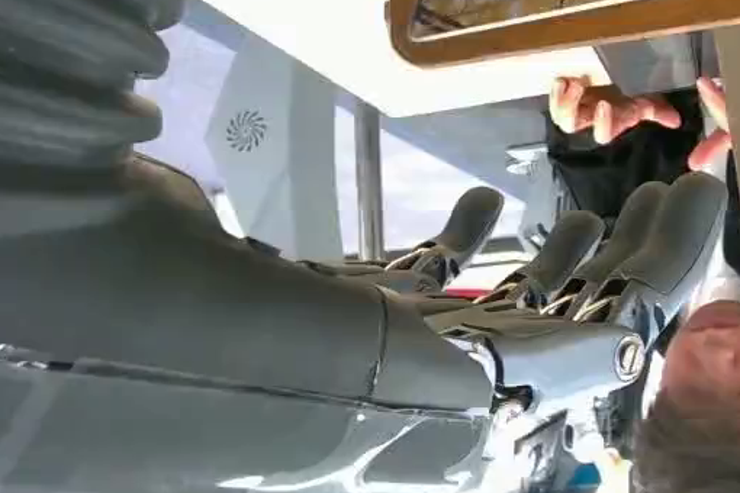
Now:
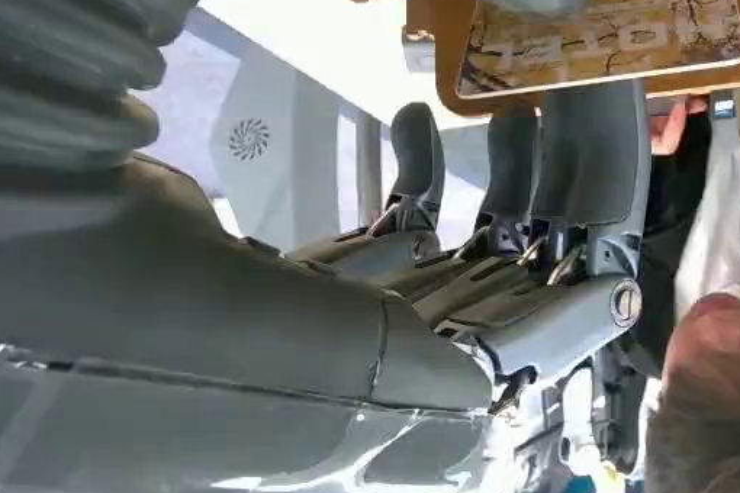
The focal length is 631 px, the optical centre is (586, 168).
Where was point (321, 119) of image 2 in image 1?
[318, 110]
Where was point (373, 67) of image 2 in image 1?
[358, 47]
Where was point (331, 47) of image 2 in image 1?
[314, 26]
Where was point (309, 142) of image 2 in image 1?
[306, 134]
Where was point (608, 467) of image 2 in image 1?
[612, 454]
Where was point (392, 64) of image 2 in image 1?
[377, 44]
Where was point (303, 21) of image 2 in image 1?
out of view
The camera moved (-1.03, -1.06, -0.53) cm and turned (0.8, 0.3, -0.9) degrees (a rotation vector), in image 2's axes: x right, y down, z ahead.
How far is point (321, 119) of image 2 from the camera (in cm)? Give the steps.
Match in image 1: (318, 110)
Lens distortion: small
Without the rotation = (318, 110) rotated by (-0.8, -0.3, 0.9) degrees = (315, 115)
Parallax in x = 315 − 321 = -6 px, too small to triangulate
Depth ≈ 146.0 cm
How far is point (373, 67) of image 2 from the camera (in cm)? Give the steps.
Match in image 1: (358, 47)
Lens distortion: small
Without the rotation = (358, 47) rotated by (-0.8, -0.3, 0.9) degrees = (357, 52)
Parallax in x = 357 − 373 = -16 px
Pixels from centre = 357 − 586 = -229 px
Depth = (focal length × move right − pixels from centre × move ahead) / parallax = (631 × (-1.03) − (-229) × (-0.53)) / (-16) = (-649.93 − 121.37) / (-16) = -771.3 / (-16) = 48.2 cm
